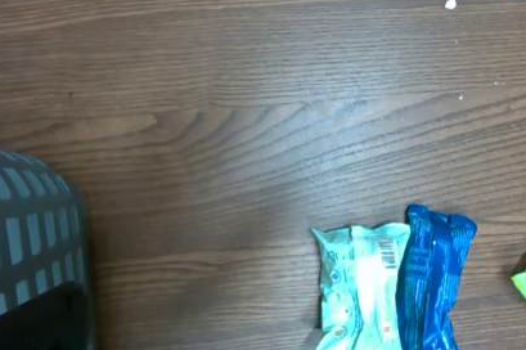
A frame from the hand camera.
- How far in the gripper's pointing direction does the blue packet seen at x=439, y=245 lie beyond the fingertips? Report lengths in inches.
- Around 8.6 inches
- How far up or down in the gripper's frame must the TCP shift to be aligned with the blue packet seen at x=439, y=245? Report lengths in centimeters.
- Down by 15.2 centimeters
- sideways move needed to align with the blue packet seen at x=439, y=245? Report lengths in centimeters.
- Right by 11.7 centimeters
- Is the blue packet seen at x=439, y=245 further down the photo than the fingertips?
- No
